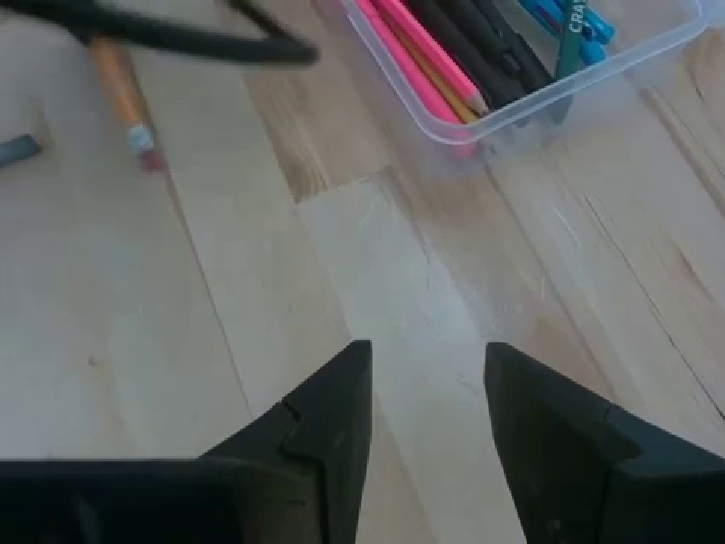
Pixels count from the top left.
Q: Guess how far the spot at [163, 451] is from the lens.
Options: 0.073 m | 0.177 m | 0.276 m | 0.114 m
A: 0.177 m
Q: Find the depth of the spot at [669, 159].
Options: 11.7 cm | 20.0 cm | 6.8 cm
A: 20.0 cm
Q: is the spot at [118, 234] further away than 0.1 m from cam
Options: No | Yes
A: Yes
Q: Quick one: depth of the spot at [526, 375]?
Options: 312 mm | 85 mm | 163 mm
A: 85 mm
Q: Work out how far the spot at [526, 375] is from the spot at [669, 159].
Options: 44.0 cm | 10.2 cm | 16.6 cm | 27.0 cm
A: 16.6 cm
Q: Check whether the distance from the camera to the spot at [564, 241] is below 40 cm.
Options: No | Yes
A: Yes
